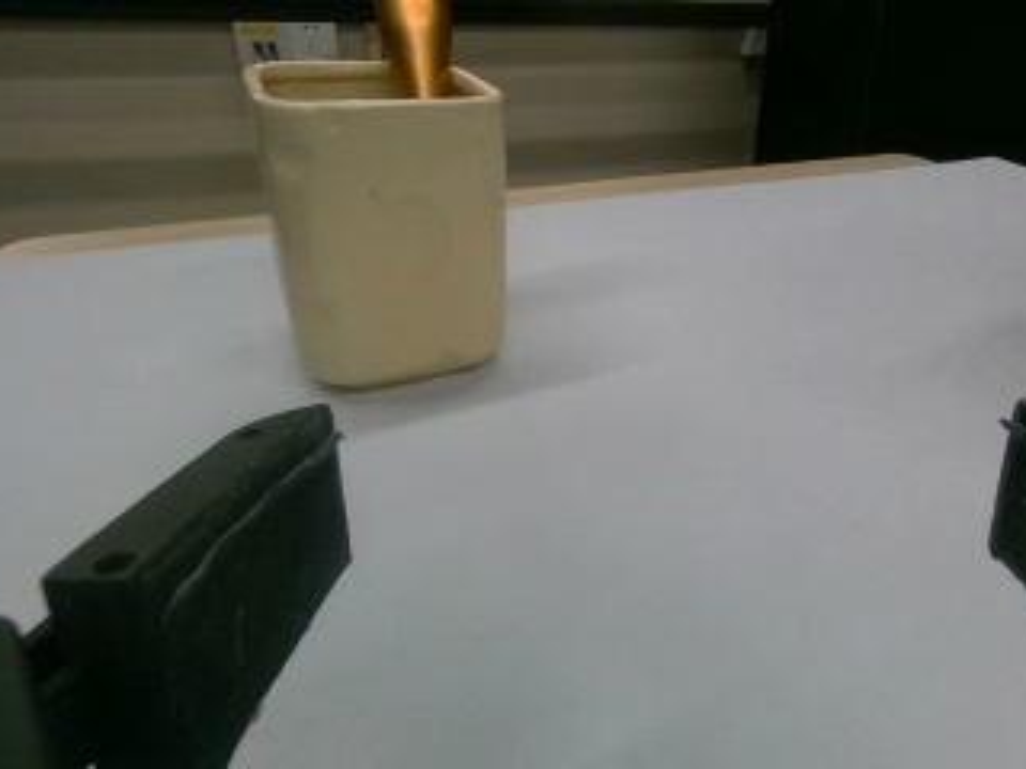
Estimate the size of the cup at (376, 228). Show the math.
Actual span ≈ 13.2 cm
Endpoints: (372, 63), (381, 383)
Span in the image = √((381 − 372)² + (383 − 63)²) = 320 px
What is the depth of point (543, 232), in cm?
43.7
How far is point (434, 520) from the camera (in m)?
0.220
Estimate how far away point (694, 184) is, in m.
0.613
